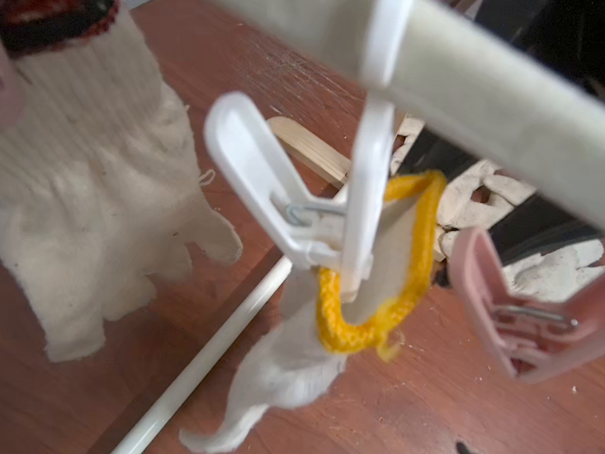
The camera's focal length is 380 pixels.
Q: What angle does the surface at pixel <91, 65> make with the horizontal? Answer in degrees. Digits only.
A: 77
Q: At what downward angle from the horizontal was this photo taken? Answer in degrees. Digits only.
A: 55
